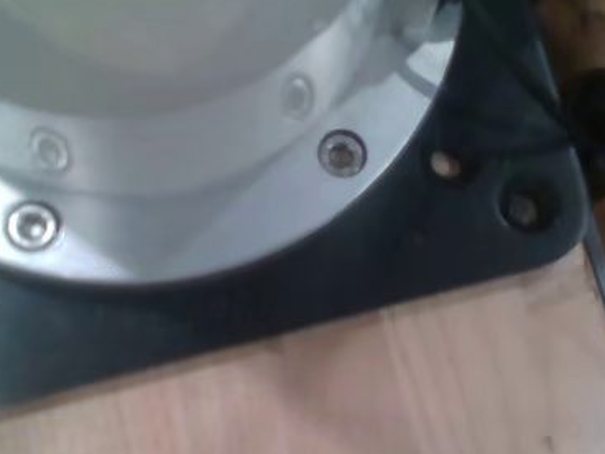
Prompt: Which is closest to the camera between the spot at (165, 438) and the spot at (219, 142)? Answer in JSON.
Response: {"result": "spot at (219, 142)"}

Prompt: what is distance of the spot at (503, 193) to the camera
Answer in centimetres. Answer in JSON.
Response: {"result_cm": 19.4}

Prompt: What's the depth of the spot at (207, 407) in this frame (centimetres)? Answer in JSON.
Response: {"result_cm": 18.5}

Prompt: From where this photo was taken, how far away is the spot at (521, 170) (centimetres)? Answer in JSON.
Response: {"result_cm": 19.4}

